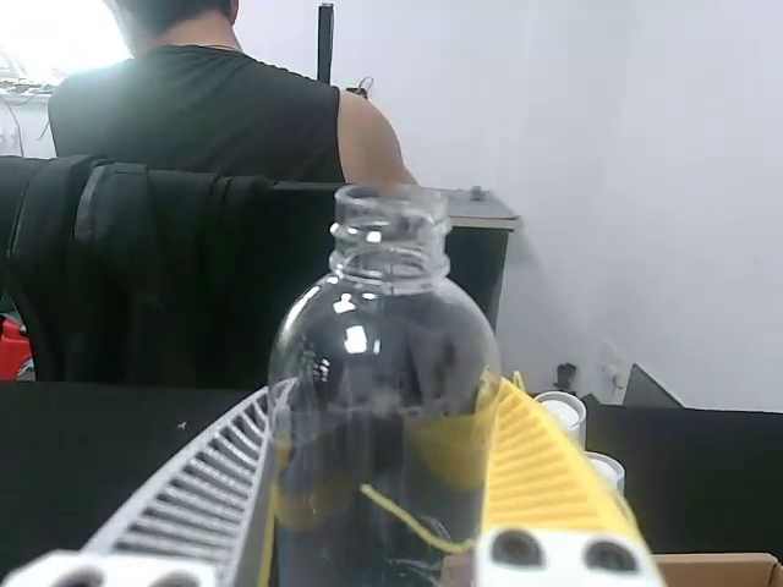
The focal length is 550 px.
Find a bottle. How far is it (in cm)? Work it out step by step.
Position in the image: (384, 361)
Edge pixels: (270, 386), (494, 386)
Apparent span = 494 - 270 = 224 px
True span ~ 4.1 cm
Distance from the camera = focal length * true span / apparent span = 550 * 4.1 / 224 = 10.1 cm
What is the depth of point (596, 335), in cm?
174.1
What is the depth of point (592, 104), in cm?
168.1
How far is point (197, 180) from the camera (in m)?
0.58
